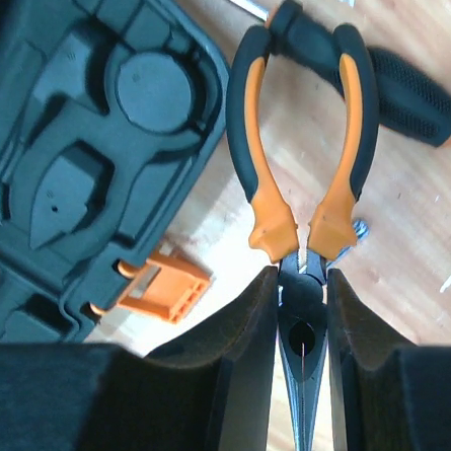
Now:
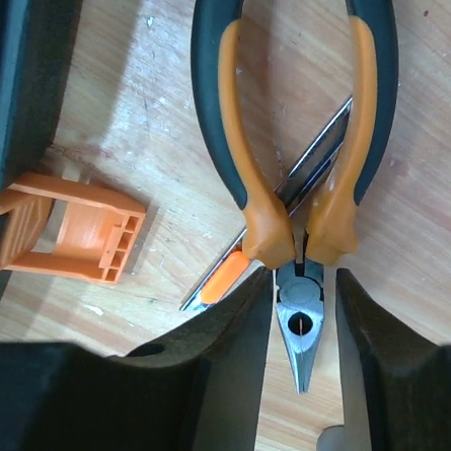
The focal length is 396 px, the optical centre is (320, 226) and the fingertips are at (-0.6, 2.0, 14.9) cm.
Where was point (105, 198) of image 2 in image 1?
[183, 267]
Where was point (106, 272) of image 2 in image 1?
[173, 316]
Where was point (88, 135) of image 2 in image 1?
[184, 229]
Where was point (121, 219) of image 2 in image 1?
[193, 283]
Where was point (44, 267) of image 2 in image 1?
[135, 306]
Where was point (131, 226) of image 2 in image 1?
[198, 289]
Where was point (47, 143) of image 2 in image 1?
[160, 232]
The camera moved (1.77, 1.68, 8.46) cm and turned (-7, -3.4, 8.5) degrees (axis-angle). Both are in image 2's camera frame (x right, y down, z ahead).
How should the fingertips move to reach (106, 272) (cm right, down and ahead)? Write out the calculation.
In image 1: (173, 316)
Lens distortion: small
Without the rotation = (173, 316) rotated by (7, 3.4, -8.5) degrees = (213, 283)
Shift in x = 213 − 106 = 107 px
Pixels from centre = 213 − 320 = -107 px
Depth = (focal length × move right − pixels from centre × move ahead) / shift = (396 × 1.77 − (-107) × 8.46) / 107 = (700.92 − (-905.22)) / 107 = 1606.14 / 107 = 15.0 cm
Right of the camera = (x − centre x) × depth / focal length = (106 − 320) × 15.0 / 396 = -8.1 cm
Down from the camera = (y − centre y) × depth / focal length = (272 − 226) × 15.0 / 396 = 1.7 cm
Offset = (right, down, depth) − fingertips = (-8.1, 1.7, 15.0) − (-0.6, 2.0, 14.9) = (-7.5, -0.3, 0.1) cm
Would the fingertips close on that exact spot? no
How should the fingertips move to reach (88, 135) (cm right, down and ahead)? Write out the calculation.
In image 1: (184, 229)
Lens distortion: small
Without the rotation = (184, 229) rotated by (7, 3.4, -8.5) degrees = (208, 199)
Shift in x = 208 − 88 = 120 px
Pixels from centre = 208 − 320 = -112 px
Depth = (focal length × move right − pixels from centre × move ahead) / shift = (396 × 1.77 − (-112) × 8.46) / 120 = (700.92 − (-947.52)) / 120 = 1648.44 / 120 = 13.7 cm
Right of the camera = (x − centre x) × depth / focal length = (88 − 320) × 13.7 / 396 = -8.0 cm
Down from the camera = (y − centre y) × depth / focal length = (135 − 226) × 13.7 / 396 = -3.1 cm
Offset = (right, down, depth) − fingertips = (-8.0, -3.1, 13.7) − (-0.6, 2.0, 14.9) = (-7.4, -5.1, -1.2) cm
Would the fingertips close on that exact spot? no
